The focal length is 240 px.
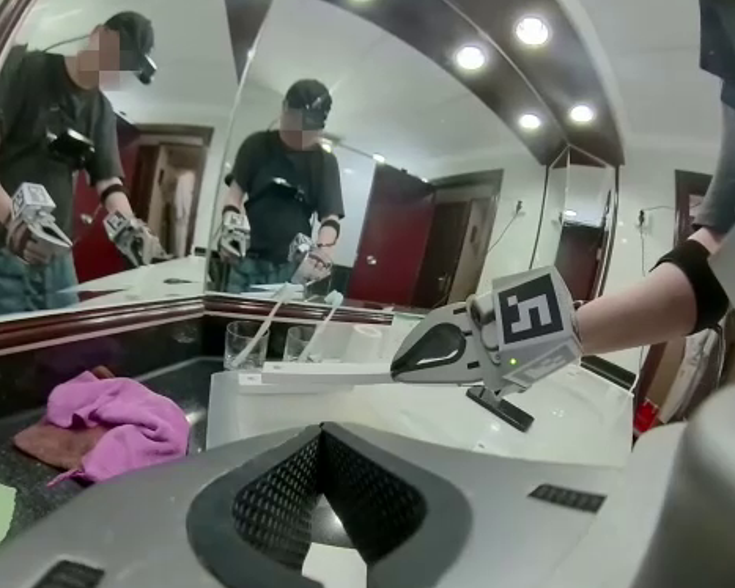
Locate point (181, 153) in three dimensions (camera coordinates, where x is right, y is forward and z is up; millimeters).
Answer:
(-1515, 1470, 1249)

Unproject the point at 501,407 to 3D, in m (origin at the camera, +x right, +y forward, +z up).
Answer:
(0.318, 0.501, -0.257)

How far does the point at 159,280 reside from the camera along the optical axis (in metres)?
0.76

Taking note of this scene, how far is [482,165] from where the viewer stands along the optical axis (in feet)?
6.01

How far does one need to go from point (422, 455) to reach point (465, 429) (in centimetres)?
42.3

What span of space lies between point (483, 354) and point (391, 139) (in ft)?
7.11

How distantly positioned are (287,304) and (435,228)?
7.142ft

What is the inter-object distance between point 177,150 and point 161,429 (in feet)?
7.67

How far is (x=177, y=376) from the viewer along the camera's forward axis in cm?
30.6

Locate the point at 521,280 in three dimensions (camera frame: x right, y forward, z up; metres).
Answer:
(0.140, 0.205, 0.013)

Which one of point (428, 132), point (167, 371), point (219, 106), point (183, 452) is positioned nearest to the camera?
point (183, 452)

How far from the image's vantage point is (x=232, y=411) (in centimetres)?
24.3

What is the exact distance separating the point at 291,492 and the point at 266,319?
0.37 metres

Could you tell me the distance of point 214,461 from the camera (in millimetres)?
59

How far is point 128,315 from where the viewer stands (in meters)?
0.23

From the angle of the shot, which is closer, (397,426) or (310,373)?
(310,373)

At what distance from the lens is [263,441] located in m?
0.08

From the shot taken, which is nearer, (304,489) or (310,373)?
(304,489)

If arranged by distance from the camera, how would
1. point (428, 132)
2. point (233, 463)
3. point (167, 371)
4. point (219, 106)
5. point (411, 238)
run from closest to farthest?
point (233, 463) → point (167, 371) → point (219, 106) → point (428, 132) → point (411, 238)

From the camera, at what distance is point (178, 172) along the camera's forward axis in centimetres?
150.3

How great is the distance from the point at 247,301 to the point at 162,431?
0.895ft

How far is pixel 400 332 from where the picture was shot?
1.900ft

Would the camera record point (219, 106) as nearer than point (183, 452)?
No
